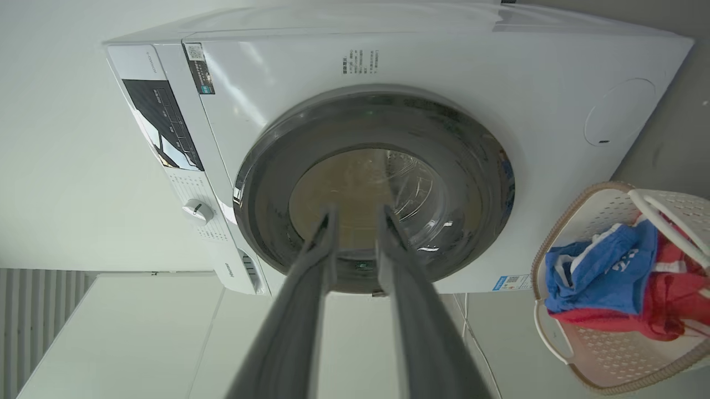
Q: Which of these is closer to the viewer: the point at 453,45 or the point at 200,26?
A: point at 453,45
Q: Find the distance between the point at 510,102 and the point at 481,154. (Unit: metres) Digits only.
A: 0.086
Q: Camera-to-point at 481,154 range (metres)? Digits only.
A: 0.400
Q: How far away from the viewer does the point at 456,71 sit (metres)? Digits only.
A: 0.366
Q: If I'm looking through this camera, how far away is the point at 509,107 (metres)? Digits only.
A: 0.400
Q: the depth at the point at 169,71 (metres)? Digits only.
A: 0.365
